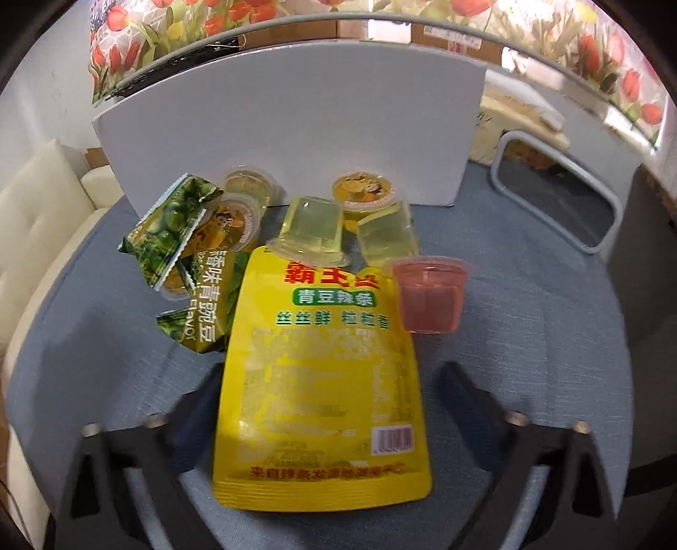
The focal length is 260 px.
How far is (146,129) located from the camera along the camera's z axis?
0.398ft

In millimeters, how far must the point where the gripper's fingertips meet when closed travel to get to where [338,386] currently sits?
33

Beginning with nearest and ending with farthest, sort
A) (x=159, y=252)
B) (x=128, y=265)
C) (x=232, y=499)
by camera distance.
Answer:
(x=232, y=499) → (x=159, y=252) → (x=128, y=265)

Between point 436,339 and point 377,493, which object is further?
point 436,339

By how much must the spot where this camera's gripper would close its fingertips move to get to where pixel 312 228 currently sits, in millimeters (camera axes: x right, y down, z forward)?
(-13, -72, 11)

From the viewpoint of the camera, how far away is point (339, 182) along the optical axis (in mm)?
161

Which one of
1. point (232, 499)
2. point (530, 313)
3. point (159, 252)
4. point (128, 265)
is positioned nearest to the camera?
point (232, 499)

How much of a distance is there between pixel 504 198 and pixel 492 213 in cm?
3.9

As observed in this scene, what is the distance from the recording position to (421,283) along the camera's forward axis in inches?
4.45

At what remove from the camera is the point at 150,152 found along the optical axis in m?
0.14

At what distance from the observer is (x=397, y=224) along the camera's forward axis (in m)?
0.13

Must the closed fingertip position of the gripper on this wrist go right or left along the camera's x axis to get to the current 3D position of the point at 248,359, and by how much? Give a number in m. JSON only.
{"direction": "left", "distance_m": 0.036}

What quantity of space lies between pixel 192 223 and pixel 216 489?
4.74 inches

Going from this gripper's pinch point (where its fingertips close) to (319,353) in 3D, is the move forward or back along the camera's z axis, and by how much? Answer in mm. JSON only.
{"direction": "back", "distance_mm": 27}

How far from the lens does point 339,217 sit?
14.2cm

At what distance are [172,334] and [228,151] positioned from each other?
0.12m

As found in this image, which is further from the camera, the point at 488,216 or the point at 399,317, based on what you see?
the point at 488,216

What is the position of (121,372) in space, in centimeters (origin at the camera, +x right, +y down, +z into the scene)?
(-13.4, 5.0, 11.7)

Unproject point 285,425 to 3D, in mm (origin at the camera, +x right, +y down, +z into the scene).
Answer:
(-18, 49, 86)

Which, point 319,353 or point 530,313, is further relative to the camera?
point 530,313

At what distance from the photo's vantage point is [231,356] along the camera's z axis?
0.321 feet

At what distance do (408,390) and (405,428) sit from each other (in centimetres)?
1.7

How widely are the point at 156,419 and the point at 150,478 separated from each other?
0.03 metres

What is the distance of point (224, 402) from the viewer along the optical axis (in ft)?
0.29

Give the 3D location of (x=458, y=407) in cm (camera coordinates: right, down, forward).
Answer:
(5.0, 4.6, 8.9)

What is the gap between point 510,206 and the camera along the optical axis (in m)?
0.19

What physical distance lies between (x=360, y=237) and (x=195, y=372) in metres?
0.12
